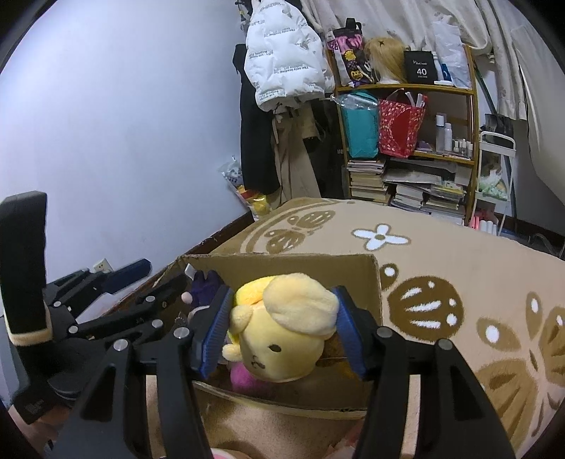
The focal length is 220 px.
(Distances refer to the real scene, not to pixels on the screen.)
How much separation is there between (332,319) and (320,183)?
1.149m

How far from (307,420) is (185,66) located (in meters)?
1.415

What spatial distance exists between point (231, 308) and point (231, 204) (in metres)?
1.279

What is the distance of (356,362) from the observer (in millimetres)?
64

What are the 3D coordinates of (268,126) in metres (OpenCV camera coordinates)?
(-0.067, -0.529, 0.980)

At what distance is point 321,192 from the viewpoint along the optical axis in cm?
119.5

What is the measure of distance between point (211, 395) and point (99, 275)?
193 millimetres

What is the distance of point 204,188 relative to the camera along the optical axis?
1162mm

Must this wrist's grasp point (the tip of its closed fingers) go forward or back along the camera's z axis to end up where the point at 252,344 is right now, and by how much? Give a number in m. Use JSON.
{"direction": "back", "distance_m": 0.036}

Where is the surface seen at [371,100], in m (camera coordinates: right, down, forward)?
(0.407, -0.613, 0.797)

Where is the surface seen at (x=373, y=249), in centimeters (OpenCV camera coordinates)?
(16.4, 2.6, 36.7)

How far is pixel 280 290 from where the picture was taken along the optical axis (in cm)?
9.5

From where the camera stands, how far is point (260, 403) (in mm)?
119

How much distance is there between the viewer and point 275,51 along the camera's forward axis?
2.122 feet

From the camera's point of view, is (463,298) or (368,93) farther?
(368,93)

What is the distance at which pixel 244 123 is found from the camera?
1009mm

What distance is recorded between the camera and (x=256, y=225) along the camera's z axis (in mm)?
575

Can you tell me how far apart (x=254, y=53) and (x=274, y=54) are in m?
0.089

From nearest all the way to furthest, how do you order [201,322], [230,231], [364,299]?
[201,322]
[364,299]
[230,231]

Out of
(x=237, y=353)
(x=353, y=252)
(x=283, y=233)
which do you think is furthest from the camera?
(x=283, y=233)

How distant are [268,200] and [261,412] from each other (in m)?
1.098

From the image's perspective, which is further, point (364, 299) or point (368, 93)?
point (368, 93)

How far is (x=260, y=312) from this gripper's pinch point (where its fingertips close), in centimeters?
3.6

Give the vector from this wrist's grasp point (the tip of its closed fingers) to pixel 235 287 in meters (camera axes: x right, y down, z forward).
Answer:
(-0.063, 0.034, 0.146)

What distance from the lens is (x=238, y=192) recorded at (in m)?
1.187

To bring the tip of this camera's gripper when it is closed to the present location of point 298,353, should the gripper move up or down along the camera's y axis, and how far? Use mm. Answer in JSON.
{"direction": "down", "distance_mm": 20}

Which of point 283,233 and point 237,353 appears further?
point 283,233
